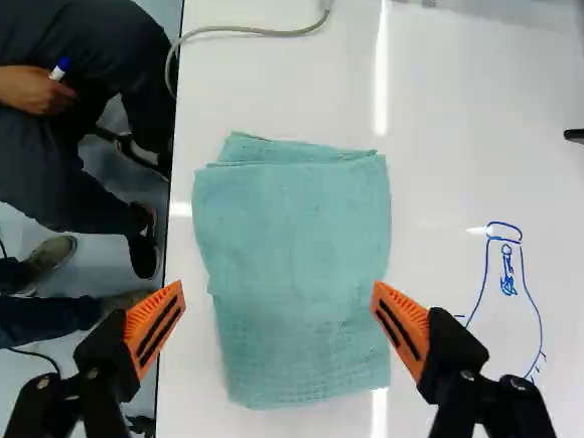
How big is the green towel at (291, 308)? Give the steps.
Physical size ≈ 24.4 cm
Opposite edges: (291, 142), (291, 404)
Size in the image = 404 - 142 = 262 px
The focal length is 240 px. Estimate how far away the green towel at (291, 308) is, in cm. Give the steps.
Distance = focal length * physical size / size in the image = 240 * 24.4 / 262 = 22.4 cm
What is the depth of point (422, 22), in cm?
27.1
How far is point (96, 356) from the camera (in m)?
0.102
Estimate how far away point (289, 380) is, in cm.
21.6
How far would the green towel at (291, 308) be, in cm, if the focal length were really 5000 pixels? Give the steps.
Distance = focal length * physical size / size in the image = 5000 * 24.4 / 262 = 465.6 cm
